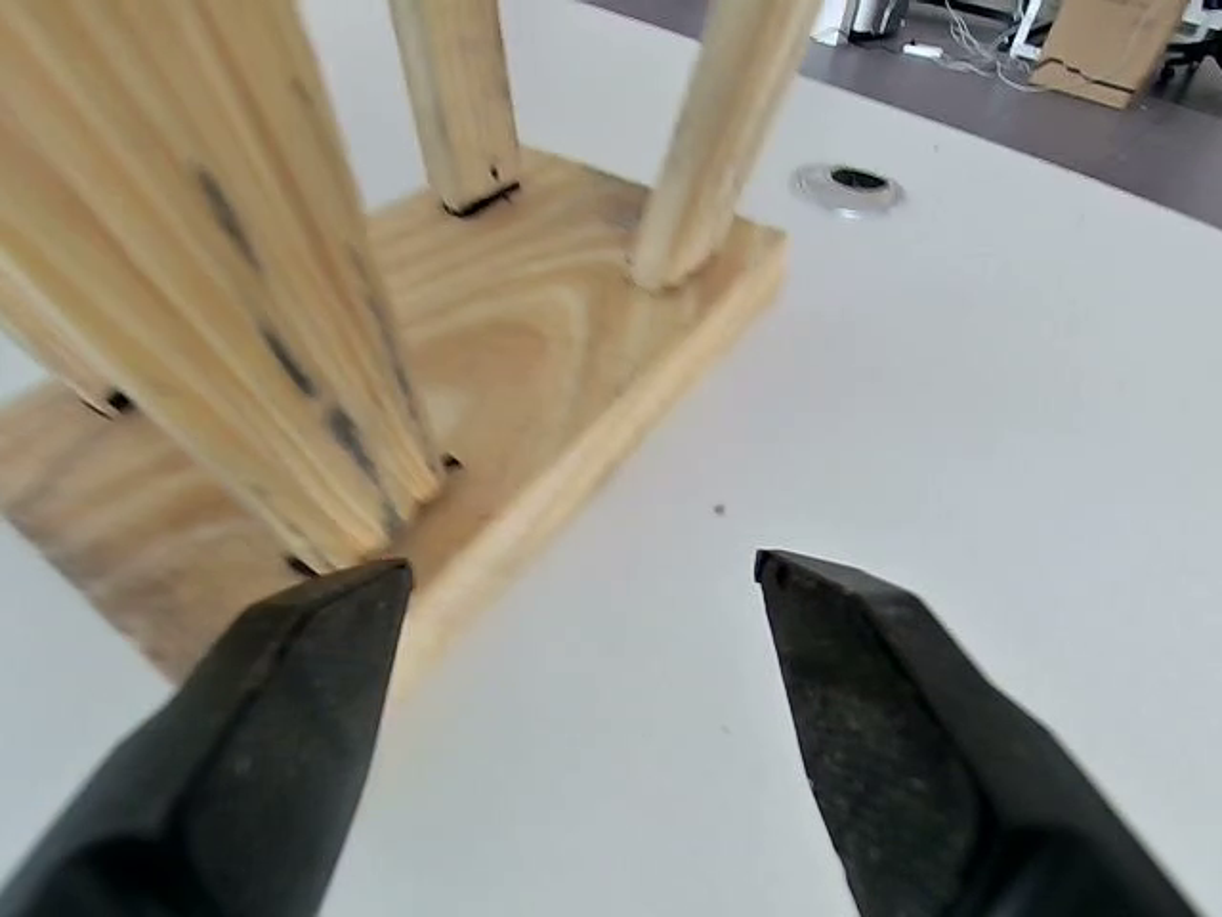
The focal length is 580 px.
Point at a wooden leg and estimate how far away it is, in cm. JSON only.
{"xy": [451, 48], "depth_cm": 19.3}
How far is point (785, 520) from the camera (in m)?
0.168
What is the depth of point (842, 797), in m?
0.072
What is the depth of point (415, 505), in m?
0.148
